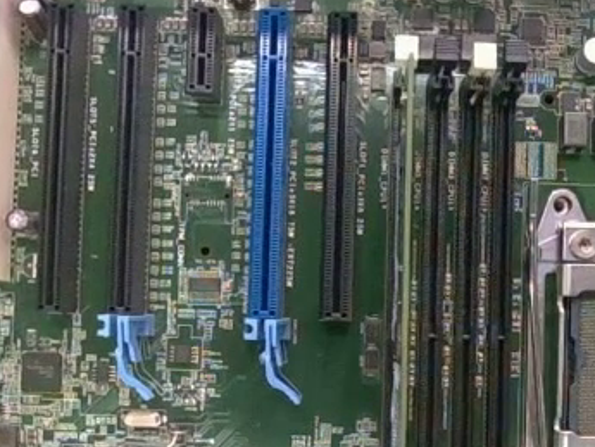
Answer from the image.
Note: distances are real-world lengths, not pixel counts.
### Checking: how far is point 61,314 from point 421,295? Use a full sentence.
Going straight from point 61,314 to point 421,295 covers 0.108 m.

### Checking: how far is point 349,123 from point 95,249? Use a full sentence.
Going straight from point 349,123 to point 95,249 covers 0.084 m.

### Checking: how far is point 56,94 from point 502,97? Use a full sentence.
Going straight from point 56,94 to point 502,97 covers 0.132 m.

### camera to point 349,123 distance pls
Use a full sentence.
The distance between the lens and point 349,123 is 0.207 m.

